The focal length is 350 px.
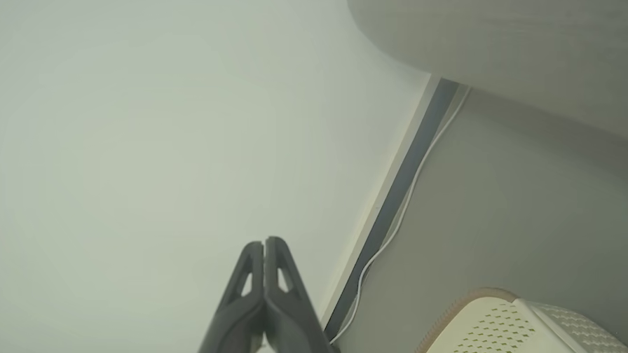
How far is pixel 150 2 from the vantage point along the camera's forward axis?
1.716 feet

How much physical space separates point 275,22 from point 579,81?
0.485m

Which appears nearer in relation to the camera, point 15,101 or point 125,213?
point 15,101

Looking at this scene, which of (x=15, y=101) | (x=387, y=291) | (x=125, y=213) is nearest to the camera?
(x=15, y=101)

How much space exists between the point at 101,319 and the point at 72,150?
0.429 m

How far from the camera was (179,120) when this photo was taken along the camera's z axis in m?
0.606

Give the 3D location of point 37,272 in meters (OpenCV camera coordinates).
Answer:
(-0.582, 0.197, 0.633)

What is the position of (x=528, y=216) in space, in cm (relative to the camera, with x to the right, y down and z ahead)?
(31.3, 6.0, 55.1)

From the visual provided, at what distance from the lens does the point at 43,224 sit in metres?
0.599

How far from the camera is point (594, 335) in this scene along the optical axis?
0.378 metres

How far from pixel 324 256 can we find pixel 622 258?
1.780 ft

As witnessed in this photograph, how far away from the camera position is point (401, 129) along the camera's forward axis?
0.760 metres

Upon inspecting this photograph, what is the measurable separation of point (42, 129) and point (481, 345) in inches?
29.93

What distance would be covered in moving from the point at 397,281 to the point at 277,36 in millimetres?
561

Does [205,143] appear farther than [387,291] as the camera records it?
No

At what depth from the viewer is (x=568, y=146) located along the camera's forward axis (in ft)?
1.714

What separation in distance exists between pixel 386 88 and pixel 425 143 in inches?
5.93

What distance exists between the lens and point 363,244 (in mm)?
846

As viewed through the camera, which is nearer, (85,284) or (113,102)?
(113,102)

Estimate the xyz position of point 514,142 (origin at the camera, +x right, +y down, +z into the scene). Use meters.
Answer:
(0.314, -0.051, 0.603)

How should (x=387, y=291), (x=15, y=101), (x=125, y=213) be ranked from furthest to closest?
(x=387, y=291) → (x=125, y=213) → (x=15, y=101)

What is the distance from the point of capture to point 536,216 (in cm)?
53.9

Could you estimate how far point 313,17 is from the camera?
0.612 meters
